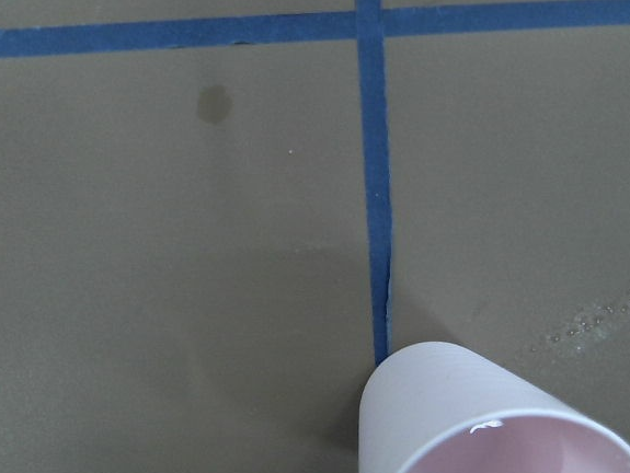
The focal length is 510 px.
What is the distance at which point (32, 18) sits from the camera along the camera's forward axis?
0.187 m

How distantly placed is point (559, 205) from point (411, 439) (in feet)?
0.380

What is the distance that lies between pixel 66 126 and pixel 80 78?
1.8 cm

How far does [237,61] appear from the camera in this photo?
0.191 metres

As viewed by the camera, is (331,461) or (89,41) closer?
(89,41)

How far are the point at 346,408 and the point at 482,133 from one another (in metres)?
0.122

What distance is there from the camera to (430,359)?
7.28 inches

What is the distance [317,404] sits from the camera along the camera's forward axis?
20.6 centimetres

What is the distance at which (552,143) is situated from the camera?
19.8 centimetres

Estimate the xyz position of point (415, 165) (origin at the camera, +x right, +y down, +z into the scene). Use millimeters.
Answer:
(39, -27, 197)

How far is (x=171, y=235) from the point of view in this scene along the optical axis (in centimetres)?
19.7

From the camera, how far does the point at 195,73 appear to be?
0.191 m

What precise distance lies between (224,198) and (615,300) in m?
0.163

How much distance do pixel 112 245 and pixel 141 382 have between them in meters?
0.056

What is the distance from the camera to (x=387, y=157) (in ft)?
0.645

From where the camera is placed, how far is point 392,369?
190 millimetres

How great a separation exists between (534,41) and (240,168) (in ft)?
0.399

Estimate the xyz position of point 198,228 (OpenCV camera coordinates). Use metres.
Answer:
(-0.045, -0.003, 0.197)

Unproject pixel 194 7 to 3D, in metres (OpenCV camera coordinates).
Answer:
(-0.044, -0.084, 0.188)
